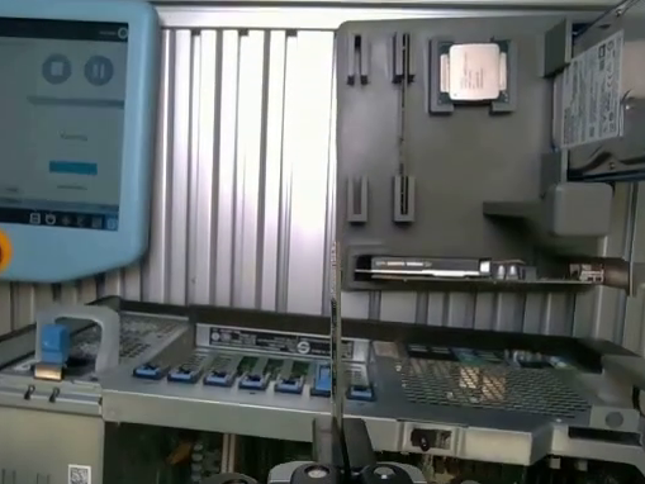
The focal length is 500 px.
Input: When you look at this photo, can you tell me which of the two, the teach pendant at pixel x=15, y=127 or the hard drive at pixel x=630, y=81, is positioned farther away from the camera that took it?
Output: teach pendant
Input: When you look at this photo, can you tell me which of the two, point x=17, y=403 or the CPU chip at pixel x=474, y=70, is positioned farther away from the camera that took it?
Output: CPU chip at pixel x=474, y=70
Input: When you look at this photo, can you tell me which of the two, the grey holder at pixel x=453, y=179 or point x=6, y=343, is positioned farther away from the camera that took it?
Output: grey holder at pixel x=453, y=179
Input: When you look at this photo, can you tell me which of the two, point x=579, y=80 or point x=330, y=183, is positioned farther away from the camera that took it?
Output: point x=330, y=183
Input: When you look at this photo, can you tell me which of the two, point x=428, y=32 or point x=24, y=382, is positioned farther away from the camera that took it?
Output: point x=428, y=32
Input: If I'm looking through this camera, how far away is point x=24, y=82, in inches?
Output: 15.2
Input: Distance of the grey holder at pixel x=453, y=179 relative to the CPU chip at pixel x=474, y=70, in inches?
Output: 3.3
